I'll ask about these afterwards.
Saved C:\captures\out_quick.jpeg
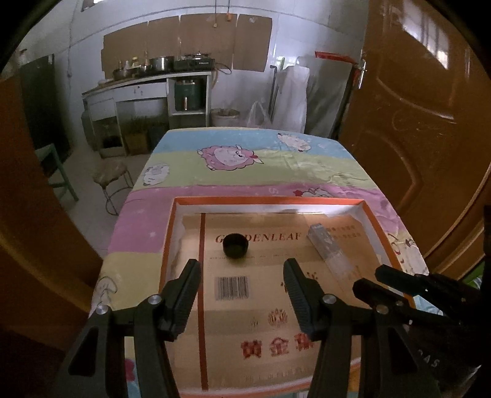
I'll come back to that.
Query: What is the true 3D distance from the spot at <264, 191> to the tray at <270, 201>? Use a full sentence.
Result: As the crow flies, the spot at <264, 191> to the tray at <270, 201> is 5.5 centimeters.
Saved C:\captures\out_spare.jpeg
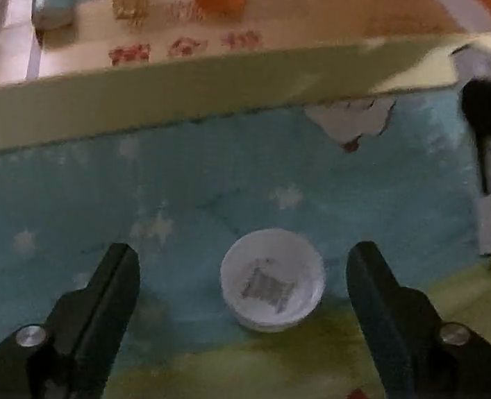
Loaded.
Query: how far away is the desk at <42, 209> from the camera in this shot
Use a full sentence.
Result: The distance from the camera to the desk at <42, 209> is 13.9 centimeters.
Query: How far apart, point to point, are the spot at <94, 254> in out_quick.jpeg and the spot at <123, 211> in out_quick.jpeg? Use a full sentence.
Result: The spot at <94, 254> in out_quick.jpeg and the spot at <123, 211> in out_quick.jpeg sit about 8.6 centimeters from each other.
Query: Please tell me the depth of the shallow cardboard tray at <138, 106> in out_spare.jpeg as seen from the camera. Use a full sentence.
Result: Judging by eye, the shallow cardboard tray at <138, 106> in out_spare.jpeg is 15.3 centimeters from the camera.
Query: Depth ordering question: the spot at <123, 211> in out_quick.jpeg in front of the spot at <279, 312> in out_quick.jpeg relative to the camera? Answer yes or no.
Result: No.
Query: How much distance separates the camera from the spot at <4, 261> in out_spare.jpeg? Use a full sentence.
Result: From where the picture was taken, the spot at <4, 261> in out_spare.jpeg is about 12.6 centimeters away.
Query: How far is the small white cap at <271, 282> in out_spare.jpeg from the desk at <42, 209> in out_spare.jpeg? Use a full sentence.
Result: A string stretched from the small white cap at <271, 282> in out_spare.jpeg to the desk at <42, 209> in out_spare.jpeg would measure 8.2 centimeters.
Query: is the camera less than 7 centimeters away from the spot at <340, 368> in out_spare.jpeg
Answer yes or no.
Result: No.
